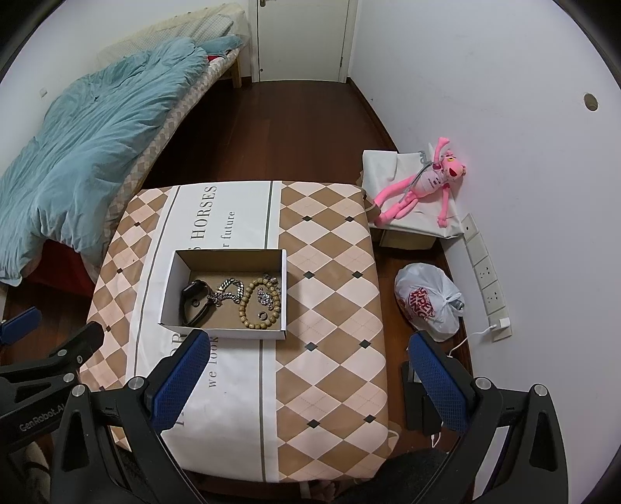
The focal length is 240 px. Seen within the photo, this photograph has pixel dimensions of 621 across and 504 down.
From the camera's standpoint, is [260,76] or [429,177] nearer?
[429,177]

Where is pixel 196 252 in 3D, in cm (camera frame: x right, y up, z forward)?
(-17.2, 1.8, 34.0)

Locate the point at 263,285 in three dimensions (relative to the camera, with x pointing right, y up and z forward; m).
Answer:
(-0.075, -0.035, 0.390)

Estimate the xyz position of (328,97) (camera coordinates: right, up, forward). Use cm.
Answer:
(17.3, 143.4, 169.2)

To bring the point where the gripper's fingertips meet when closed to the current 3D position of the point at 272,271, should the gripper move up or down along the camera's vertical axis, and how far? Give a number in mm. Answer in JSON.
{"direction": "up", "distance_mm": 24}

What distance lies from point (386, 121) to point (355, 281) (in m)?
1.355

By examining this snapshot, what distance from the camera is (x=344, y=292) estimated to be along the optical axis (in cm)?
39.3

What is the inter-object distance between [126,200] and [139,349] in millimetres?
453

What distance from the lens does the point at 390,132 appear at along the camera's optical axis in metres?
1.253

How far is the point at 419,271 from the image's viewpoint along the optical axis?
0.802 metres

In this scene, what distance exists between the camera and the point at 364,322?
36.9cm

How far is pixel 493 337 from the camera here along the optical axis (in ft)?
1.881

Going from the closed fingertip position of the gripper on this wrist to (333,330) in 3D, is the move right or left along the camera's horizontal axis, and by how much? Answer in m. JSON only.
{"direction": "right", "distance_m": 0.037}

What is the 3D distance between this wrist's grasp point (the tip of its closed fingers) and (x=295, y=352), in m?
0.236

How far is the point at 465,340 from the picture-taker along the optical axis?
28.15 inches

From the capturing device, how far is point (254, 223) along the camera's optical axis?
0.449 meters

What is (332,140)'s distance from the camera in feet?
4.389

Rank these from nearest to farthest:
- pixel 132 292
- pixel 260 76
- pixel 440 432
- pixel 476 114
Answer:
pixel 132 292
pixel 476 114
pixel 440 432
pixel 260 76

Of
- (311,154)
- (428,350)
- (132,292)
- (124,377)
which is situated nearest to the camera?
(428,350)

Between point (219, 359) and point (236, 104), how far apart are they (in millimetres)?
1937

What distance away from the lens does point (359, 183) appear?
39.24 inches

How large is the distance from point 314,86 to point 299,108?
595mm

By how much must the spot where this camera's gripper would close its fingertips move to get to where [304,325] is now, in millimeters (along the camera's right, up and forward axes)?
(-7, -59, 235)

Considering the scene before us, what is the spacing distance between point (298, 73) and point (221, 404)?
255.9 cm

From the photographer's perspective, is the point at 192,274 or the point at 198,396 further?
the point at 192,274

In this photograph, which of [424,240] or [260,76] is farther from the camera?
[260,76]

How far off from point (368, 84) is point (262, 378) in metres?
1.993
